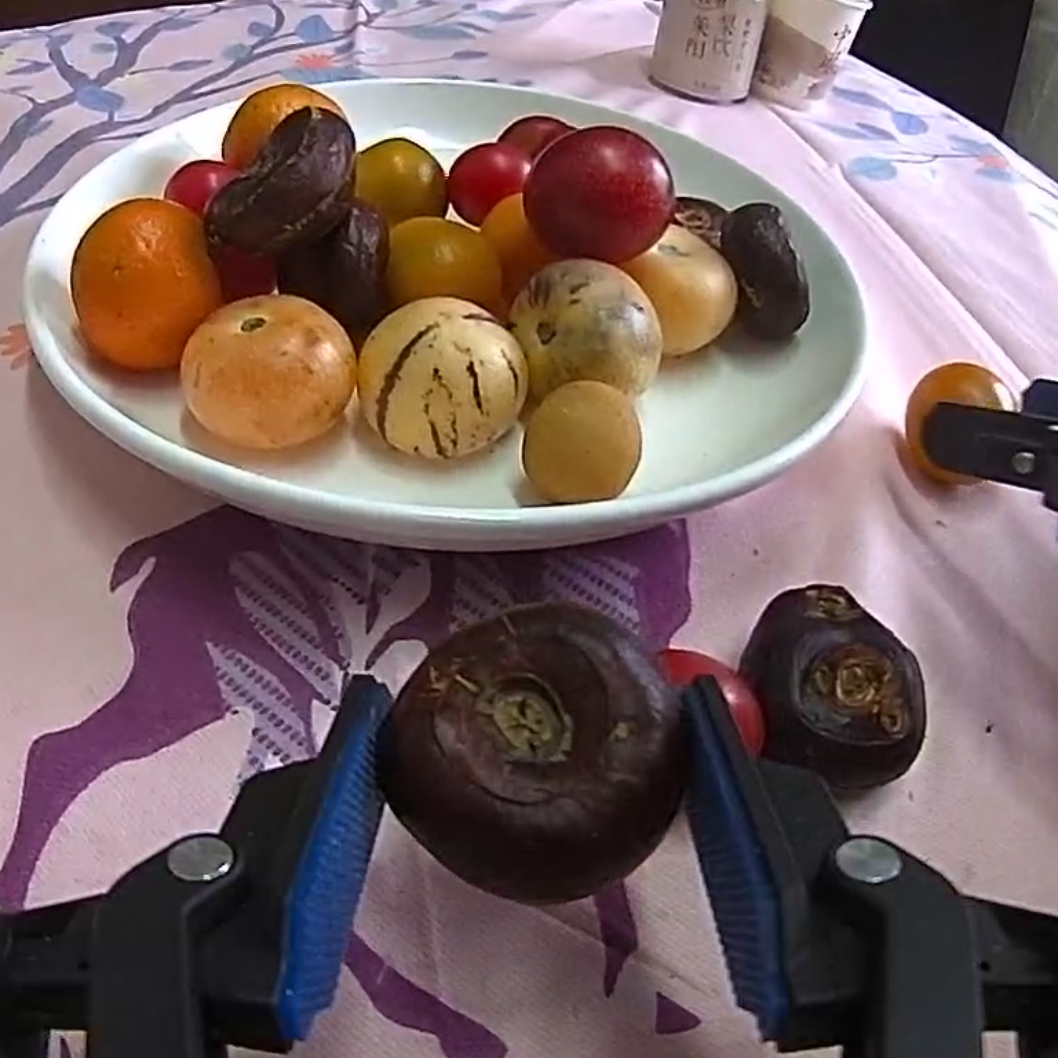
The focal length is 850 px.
Operator: Does the tan fruit at [441, 364] measure wider than 8.2 cm across? Yes or no?
Robot: No
Operator: Find the depth of the white oval plate. Report lengths in cm.
Robot: 23.4 cm
Operator: How wide should I open the fingers to get around the dark brown round fruit at [532, 768] in cm?
Robot: 4.0 cm
Operator: Compare the depth of the tan fruit at [441, 364] and the red tomato at [493, 171]; which is closer to the camera?
Robot: The tan fruit
